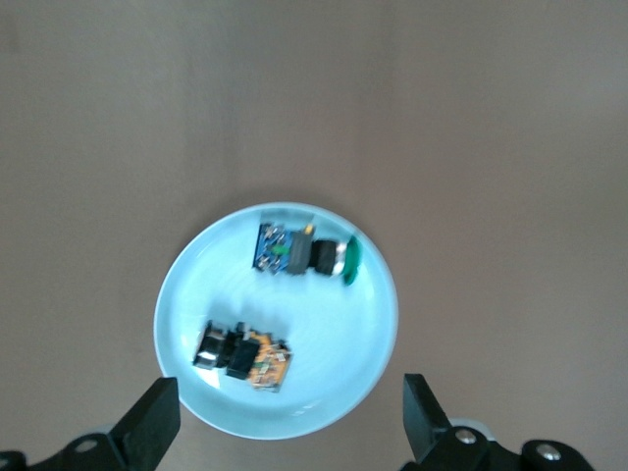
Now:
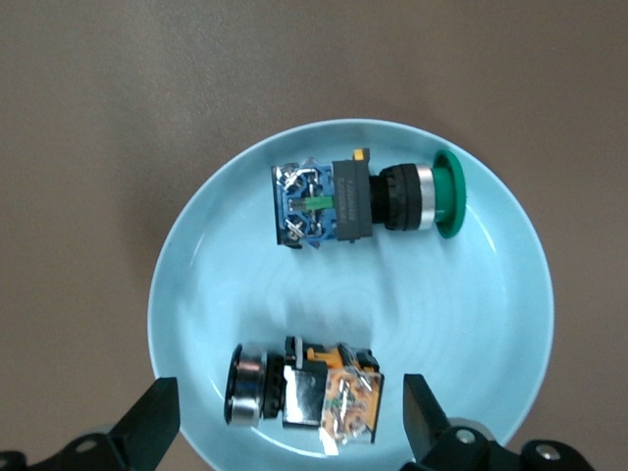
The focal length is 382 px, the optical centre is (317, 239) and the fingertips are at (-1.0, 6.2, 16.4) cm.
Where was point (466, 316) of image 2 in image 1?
[347, 331]
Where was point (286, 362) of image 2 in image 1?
[237, 336]
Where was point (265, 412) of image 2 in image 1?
[219, 362]
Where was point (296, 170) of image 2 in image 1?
[273, 229]
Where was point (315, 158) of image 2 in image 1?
[285, 224]
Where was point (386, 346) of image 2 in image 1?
[297, 339]
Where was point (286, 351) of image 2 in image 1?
[237, 330]
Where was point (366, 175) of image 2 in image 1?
[310, 241]
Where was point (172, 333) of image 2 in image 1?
[168, 304]
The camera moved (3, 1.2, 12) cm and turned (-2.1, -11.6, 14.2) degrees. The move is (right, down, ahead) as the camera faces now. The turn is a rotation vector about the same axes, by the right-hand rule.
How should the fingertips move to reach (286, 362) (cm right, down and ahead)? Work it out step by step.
In image 1: (237, 336)
Lens distortion: small
Without the rotation = (237, 336) rotated by (2.1, 11.6, -14.2) degrees = (339, 327)
Shift in x = 339 - 286 = 53 px
Pixels from centre = 339 - 317 = 22 px
Depth = (focal length * move right - pixels from centre * move ahead) / shift = (382 * 3 - 22 * 12) / 53 = (1146 - 264) / 53 = 882 / 53 = 16.6 cm
Right of the camera = (x - centre x) * depth / focal length = (286 - 317) * 16.6 / 382 = -1.3 cm
Down from the camera = (y - centre y) * depth / focal length = (362 - 239) * 16.6 / 382 = 5.3 cm
From the fingertips = (right, down, depth) - fingertips = (-1.3, 5.3, 16.6) - (-1.0, 6.2, 16.4) = (-0.3, -0.9, 0.2) cm
Between the fingers? yes
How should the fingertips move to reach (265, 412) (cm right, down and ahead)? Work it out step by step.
In image 1: (219, 362)
Lens distortion: small
Without the rotation = (219, 362) rotated by (2.1, 11.6, -14.2) degrees = (328, 354)
Shift in x = 328 - 265 = 63 px
Pixels from centre = 328 - 317 = 11 px
Depth = (focal length * move right - pixels from centre * move ahead) / shift = (382 * 3 - 11 * 12) / 63 = (1146 - 132) / 63 = 1014 / 63 = 16.1 cm
Right of the camera = (x - centre x) * depth / focal length = (265 - 317) * 16.1 / 382 = -2.2 cm
Down from the camera = (y - centre y) * depth / focal length = (412 - 239) * 16.1 / 382 = 7.3 cm
From the fingertips = (right, down, depth) - fingertips = (-2.2, 7.3, 16.1) - (-1.0, 6.2, 16.4) = (-1.2, 1.1, -0.3) cm
Between the fingers? maybe
